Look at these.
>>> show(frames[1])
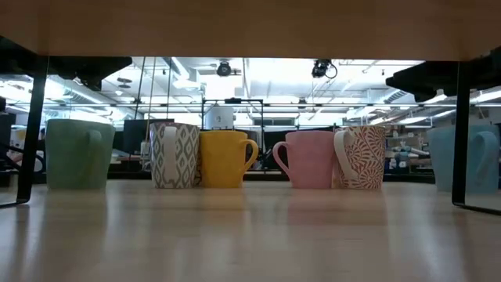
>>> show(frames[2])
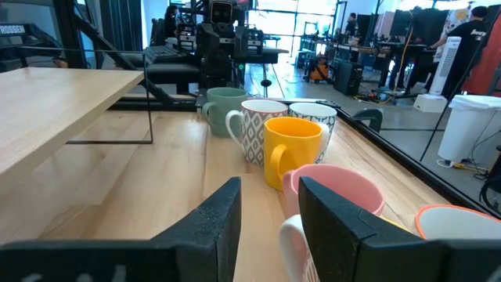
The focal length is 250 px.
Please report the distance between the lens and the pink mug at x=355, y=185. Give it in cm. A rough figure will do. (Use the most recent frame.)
27
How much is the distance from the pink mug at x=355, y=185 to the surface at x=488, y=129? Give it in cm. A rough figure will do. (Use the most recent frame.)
281
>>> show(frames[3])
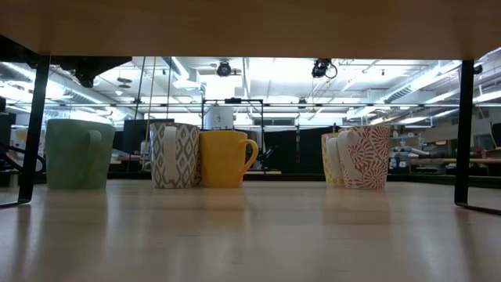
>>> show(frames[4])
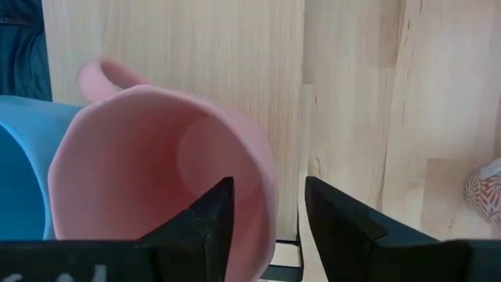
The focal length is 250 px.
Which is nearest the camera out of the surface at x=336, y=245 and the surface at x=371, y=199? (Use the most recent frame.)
surface at x=336, y=245
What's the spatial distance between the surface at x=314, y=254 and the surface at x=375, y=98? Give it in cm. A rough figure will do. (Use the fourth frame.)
22
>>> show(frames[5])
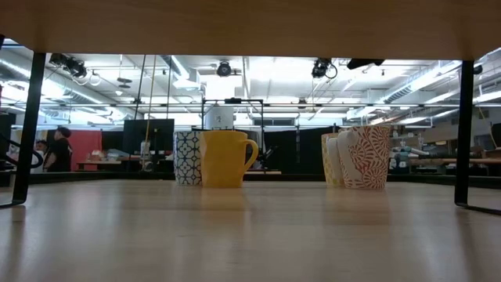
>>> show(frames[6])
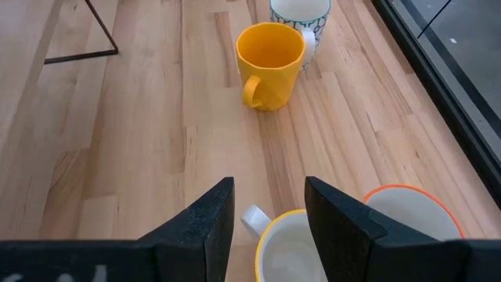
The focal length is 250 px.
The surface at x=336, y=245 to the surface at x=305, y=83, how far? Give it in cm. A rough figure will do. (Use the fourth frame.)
26
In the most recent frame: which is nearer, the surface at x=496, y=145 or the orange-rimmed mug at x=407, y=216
orange-rimmed mug at x=407, y=216
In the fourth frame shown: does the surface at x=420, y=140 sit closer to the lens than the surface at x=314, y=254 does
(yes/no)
yes
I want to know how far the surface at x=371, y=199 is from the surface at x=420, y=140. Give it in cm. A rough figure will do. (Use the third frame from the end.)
9
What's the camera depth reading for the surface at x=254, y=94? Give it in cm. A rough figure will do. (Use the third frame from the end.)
18
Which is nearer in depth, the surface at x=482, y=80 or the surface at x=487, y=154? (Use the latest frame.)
surface at x=487, y=154
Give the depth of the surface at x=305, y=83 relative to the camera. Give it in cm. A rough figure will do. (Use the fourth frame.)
31
